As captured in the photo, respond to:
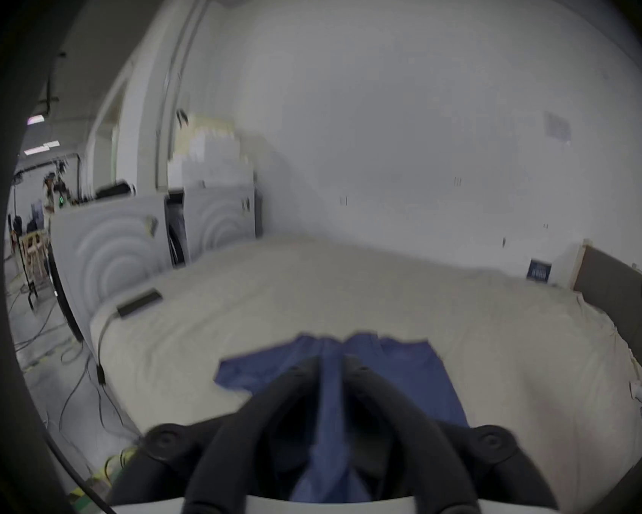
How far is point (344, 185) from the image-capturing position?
1.246m

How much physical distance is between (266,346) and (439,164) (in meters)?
1.171

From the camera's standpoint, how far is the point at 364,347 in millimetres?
427

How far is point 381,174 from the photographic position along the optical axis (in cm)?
113.7

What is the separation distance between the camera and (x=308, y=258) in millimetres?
974

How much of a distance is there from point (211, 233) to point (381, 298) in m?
0.962

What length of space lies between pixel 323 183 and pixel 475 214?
0.923m

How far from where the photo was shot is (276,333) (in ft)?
1.564

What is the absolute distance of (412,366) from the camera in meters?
0.377

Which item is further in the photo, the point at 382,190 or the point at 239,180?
the point at 239,180

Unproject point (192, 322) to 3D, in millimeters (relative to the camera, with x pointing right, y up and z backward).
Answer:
(-337, -167, -482)

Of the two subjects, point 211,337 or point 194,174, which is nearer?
point 211,337

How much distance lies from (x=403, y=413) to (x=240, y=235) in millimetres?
1399

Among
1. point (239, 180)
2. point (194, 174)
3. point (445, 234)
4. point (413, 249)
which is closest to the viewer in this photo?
point (194, 174)

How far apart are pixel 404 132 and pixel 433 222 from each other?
0.539 m

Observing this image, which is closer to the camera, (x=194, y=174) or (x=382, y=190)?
(x=194, y=174)

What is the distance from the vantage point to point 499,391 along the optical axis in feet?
0.922

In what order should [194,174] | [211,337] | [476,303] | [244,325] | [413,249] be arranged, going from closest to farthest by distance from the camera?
1. [211,337]
2. [244,325]
3. [476,303]
4. [194,174]
5. [413,249]

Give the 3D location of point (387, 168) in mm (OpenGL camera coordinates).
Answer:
(374, 505, -1113)

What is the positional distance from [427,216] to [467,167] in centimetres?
37.0

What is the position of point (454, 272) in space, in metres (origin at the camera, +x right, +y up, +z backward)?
(0.633, -0.073, -0.893)

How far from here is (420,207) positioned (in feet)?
3.590

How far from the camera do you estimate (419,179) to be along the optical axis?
105.4 cm
